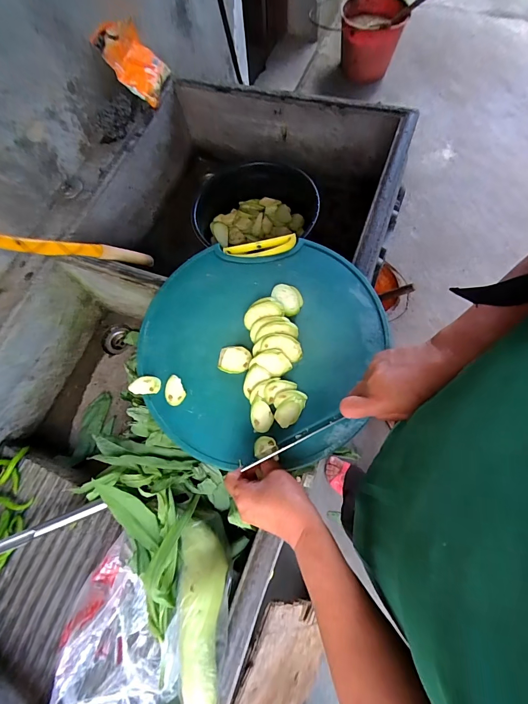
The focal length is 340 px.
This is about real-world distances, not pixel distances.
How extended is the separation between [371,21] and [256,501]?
2297 mm

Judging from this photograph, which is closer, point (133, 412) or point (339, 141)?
point (133, 412)

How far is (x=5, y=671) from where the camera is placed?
0.47 m

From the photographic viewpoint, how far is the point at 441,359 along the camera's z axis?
0.33 m

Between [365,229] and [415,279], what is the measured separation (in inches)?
38.93

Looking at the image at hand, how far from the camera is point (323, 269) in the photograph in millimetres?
529

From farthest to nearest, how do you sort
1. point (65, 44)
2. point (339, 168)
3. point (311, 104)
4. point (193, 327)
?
point (339, 168)
point (311, 104)
point (65, 44)
point (193, 327)

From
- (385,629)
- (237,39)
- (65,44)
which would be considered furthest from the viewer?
(237,39)

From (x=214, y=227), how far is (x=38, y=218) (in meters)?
0.32

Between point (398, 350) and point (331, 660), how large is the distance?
0.28 m

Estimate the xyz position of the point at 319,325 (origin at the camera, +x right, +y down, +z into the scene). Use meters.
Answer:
(0.079, -0.037, 0.489)

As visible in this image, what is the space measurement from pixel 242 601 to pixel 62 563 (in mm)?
284

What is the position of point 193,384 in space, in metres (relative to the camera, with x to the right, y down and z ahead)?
(-0.099, 0.045, 0.481)

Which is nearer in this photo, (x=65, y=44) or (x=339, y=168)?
(x=65, y=44)

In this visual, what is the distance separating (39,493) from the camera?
21.79 inches

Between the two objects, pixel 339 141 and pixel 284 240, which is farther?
pixel 339 141

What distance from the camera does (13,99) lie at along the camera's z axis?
536 millimetres

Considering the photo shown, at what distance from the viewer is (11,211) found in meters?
0.58

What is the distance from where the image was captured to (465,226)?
1.53 m

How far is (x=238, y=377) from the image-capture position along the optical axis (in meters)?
0.47

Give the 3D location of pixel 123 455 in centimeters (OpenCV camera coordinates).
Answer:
(-20.3, 15.0, 49.8)

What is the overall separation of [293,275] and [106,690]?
0.58 m

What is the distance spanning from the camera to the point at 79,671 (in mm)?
414
